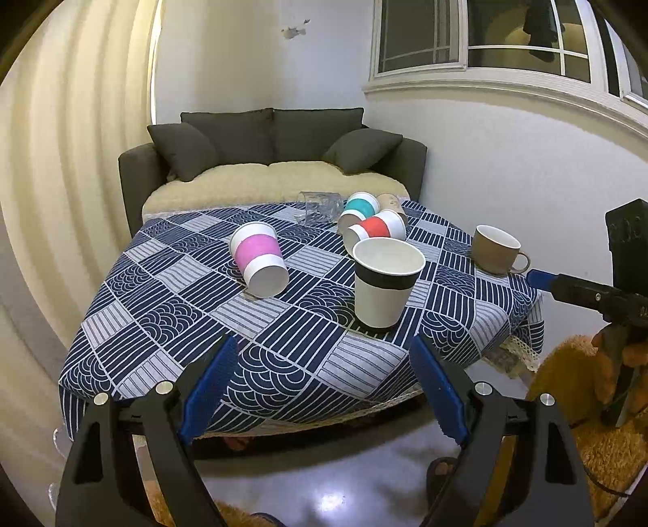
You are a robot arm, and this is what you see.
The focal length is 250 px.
[request] Is the blue patterned tablecloth located at 170,324 less than 0.48 metres out from the lens? Answer in JSON.
[reply] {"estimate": true}
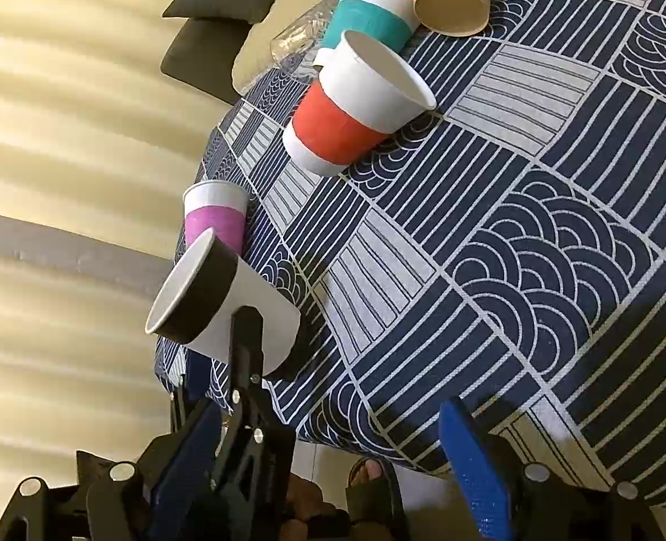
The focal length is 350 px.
[request] Is pixel 538,174 less than 0.08 metres out from the lens? Answer in JSON.
[reply] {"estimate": false}
